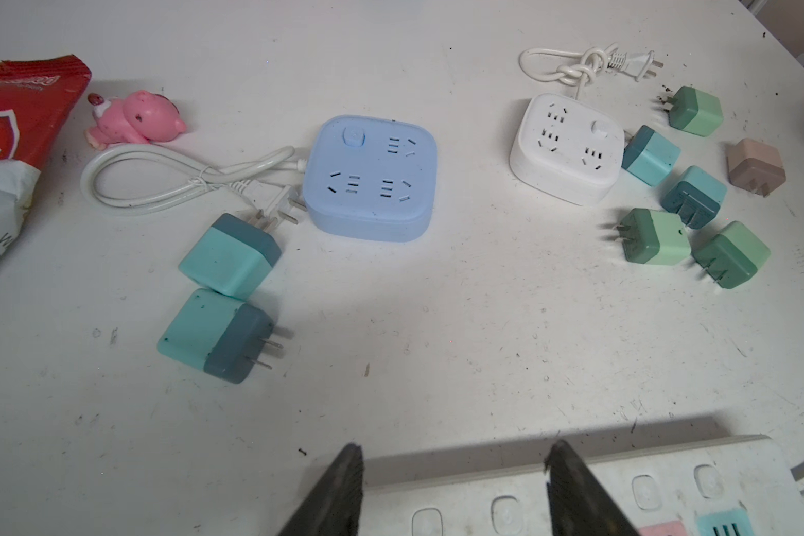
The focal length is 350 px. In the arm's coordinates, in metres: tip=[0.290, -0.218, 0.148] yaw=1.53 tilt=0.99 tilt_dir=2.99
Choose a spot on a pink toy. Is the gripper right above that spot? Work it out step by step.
Pink toy: pixel (136, 118)
Spot straight below the gripper: (414, 466)
Error right in the picture ≈ -0.219 m
Error up in the picture ≈ 0.215 m
Picture right, in the arm's axes = (cos(yaw), sin(yaw)) = (cos(1.53), sin(1.53)) = (0.041, 0.999)
Picture up, in the arm's axes = (-sin(yaw), cos(yaw)) = (-0.999, 0.041)
Move = error right × picture right + error up × picture up = -0.219 × (0.041, 0.999) + 0.215 × (-0.999, 0.041) = (-0.224, -0.210) m
New position = tip + move = (0.290, -0.218) + (-0.224, -0.210) = (0.066, -0.428) m
Length of the move = √((-0.224)² + (-0.210)²) = 0.307 m
Lined up (within 0.02 m)? 0.307 ≥ 0.02, so no
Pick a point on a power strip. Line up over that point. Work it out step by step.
Power strip: pixel (737, 482)
Spot straight below the gripper: (414, 466)
Error right in the picture ≈ 0.193 m
Error up in the picture ≈ -0.010 m
Picture right, in the arm's axes = (cos(yaw), sin(yaw)) = (cos(1.53), sin(1.53)) = (0.041, 0.999)
Picture up, in the arm's axes = (-sin(yaw), cos(yaw)) = (-0.999, 0.041)
Move = error right × picture right + error up × picture up = 0.193 × (0.041, 0.999) + (-0.010) × (-0.999, 0.041) = (0.018, 0.192) m
New position = tip + move = (0.290, -0.218) + (0.018, 0.192) = (0.308, -0.026) m
Length of the move = √(0.018² + 0.192²) = 0.193 m
Lined up before moving (within 0.02 m)? 0.193 ≥ 0.02, so no
